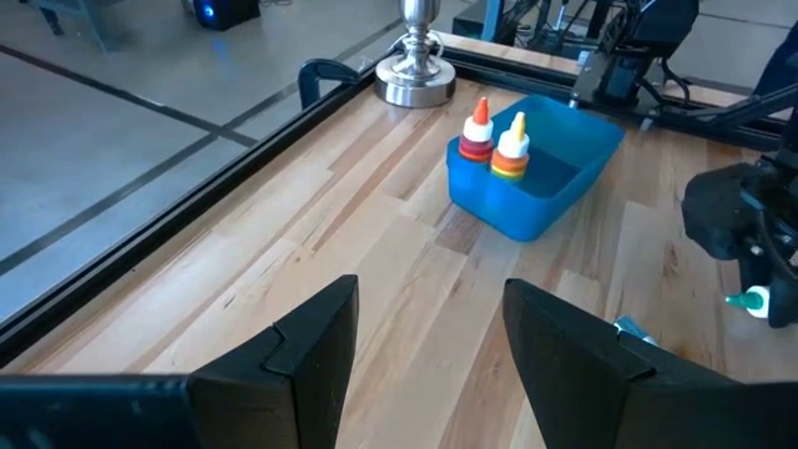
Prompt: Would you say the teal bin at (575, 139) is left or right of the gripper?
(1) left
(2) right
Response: 2

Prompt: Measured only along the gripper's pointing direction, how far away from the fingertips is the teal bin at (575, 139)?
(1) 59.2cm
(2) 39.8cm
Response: 2

